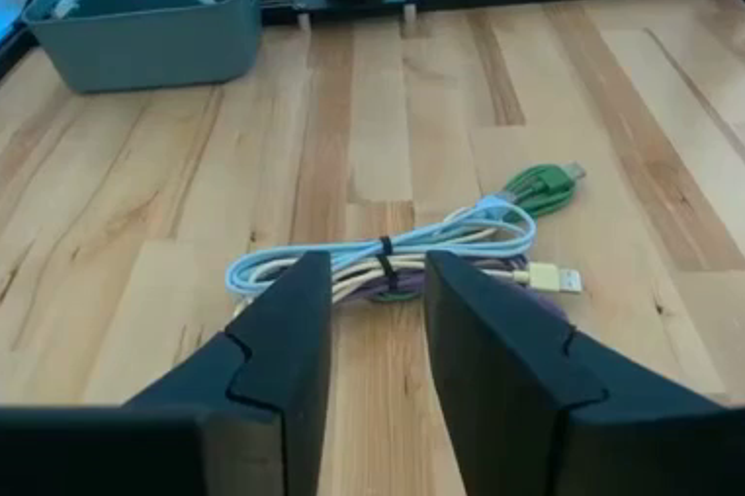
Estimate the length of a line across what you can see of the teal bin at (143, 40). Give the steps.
Real size ≈ 20.1 cm
Edges: (40, 41), (262, 12)
Size in the image = √((262 − 40)² + (41 − 12)²) = 224 px
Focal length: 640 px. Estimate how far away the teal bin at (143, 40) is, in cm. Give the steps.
Depth = focal length × real size / size in the image = 640 × 20.1 / 224 = 57.4 cm
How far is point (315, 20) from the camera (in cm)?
66.6
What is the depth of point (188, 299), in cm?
37.8
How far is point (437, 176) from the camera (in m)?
0.441
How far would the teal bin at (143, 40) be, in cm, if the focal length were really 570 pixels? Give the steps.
Depth = focal length × real size / size in the image = 570 × 20.1 / 224 = 51.1 cm
